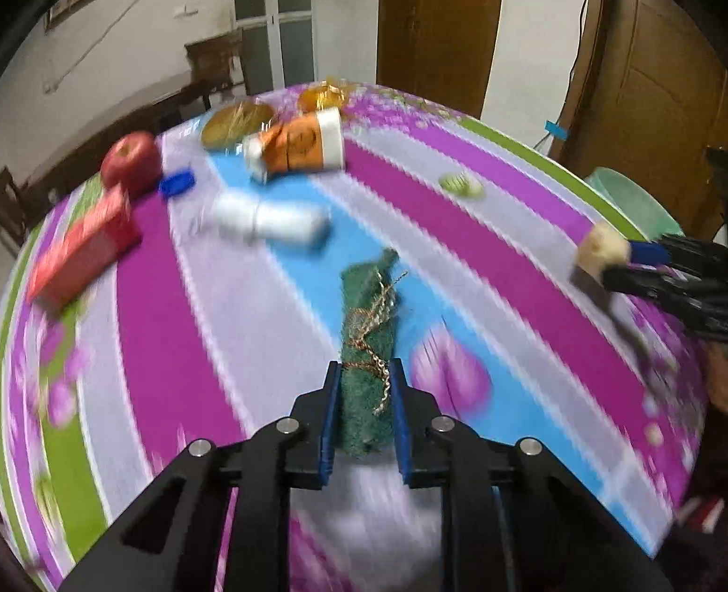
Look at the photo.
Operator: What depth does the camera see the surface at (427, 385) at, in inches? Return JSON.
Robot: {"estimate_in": 5.0}
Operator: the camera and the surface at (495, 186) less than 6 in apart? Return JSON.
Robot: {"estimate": false}
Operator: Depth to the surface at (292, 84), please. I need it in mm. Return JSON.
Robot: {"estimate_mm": 1950}
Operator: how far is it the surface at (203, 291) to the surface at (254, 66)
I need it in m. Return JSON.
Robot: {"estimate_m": 2.467}
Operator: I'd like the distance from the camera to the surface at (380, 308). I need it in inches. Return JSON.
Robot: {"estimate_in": 4.9}
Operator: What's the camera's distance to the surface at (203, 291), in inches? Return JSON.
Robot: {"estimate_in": 6.2}
